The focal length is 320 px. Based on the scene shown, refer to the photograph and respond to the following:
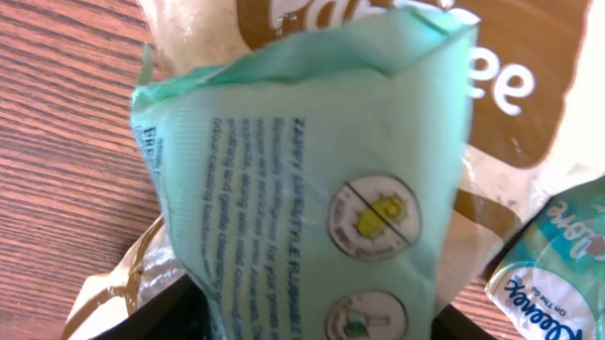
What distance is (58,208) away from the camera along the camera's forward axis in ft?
0.441

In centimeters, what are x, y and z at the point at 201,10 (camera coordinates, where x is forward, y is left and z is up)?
(11.0, 3.5, 5.5)

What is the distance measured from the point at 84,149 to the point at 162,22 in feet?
0.194

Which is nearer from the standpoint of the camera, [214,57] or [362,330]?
[362,330]

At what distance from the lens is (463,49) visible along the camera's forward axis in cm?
6.3

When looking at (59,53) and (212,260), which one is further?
(59,53)

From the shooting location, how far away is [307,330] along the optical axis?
6.0 cm

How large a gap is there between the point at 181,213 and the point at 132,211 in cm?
8.7

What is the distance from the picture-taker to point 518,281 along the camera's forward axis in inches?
4.87

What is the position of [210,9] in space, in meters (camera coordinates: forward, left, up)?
(0.110, 0.031, 0.055)

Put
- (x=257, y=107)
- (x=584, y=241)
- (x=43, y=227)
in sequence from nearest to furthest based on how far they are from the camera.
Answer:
(x=257, y=107), (x=584, y=241), (x=43, y=227)

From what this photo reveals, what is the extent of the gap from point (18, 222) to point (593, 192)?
0.230m

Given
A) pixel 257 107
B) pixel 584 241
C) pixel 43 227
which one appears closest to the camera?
pixel 257 107

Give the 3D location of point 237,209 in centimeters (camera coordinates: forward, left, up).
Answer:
(6.0, 1.2, -0.7)

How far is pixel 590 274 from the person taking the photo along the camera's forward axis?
0.106m

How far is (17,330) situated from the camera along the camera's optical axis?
0.154 metres

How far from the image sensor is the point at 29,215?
136 millimetres

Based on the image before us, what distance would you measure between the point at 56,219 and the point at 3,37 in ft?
0.236

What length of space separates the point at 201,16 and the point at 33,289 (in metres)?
0.145

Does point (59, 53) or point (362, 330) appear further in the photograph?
point (59, 53)

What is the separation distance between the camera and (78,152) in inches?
5.00

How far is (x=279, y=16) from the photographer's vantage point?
11.0 centimetres

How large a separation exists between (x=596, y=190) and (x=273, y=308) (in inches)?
5.02
